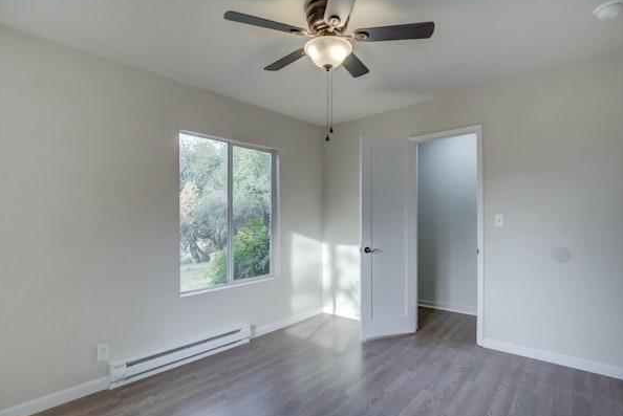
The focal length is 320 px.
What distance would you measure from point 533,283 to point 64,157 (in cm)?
404

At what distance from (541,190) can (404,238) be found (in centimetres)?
137

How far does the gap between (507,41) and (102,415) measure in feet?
12.8

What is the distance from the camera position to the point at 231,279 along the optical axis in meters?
3.51

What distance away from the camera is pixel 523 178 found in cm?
302

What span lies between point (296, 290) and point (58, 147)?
9.37ft

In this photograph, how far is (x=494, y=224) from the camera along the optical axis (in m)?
3.19

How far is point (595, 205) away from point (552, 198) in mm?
299

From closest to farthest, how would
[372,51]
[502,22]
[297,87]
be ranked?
[502,22] < [372,51] < [297,87]

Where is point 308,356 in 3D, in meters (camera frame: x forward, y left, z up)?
(3.06, 0.02, -1.42)

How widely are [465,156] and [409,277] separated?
2.02 meters

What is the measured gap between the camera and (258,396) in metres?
2.38

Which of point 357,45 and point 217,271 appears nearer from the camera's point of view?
point 357,45

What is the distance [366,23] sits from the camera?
7.08 ft

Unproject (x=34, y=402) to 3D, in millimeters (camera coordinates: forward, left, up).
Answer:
(2220, 1897, -1337)

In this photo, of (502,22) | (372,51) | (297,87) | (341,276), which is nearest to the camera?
(502,22)

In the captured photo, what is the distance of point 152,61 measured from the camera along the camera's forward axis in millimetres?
2669

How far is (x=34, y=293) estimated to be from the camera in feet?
7.39

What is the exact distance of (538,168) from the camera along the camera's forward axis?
294 centimetres

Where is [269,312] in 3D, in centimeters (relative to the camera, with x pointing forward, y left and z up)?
(381, 50, -124)

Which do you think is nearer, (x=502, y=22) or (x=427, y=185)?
(x=502, y=22)

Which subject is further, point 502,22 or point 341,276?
point 341,276

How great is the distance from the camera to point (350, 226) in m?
4.32
